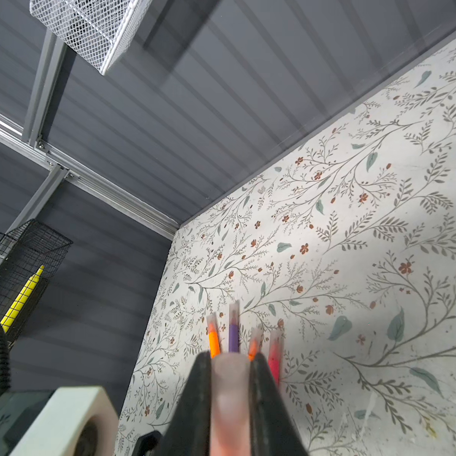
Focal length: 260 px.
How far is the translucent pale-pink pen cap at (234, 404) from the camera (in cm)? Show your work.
True size ≈ 1.0 cm
Endpoints: (211, 404), (248, 404)
Size in pixels = 248 − 211 = 37 px
Distance from the camera = focal length × true size ÷ size in pixels = 260 × 1.0 ÷ 37 = 7.0 cm
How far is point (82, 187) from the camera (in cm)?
75.6
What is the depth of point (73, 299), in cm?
65.0
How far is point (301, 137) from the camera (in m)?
0.57
